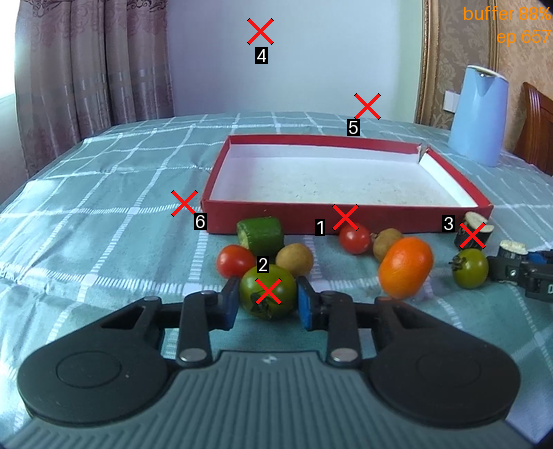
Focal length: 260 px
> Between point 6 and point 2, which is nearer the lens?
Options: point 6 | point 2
point 2
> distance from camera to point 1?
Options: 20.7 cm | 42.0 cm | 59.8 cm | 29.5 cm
20.7 cm
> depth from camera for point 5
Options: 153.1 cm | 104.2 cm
104.2 cm
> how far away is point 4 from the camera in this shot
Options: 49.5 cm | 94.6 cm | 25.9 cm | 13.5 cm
94.6 cm
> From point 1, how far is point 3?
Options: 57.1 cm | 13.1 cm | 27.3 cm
13.1 cm
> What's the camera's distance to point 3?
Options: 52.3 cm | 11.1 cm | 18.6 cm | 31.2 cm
18.6 cm
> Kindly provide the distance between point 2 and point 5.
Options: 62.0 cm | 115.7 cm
115.7 cm
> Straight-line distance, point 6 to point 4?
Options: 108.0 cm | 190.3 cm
108.0 cm
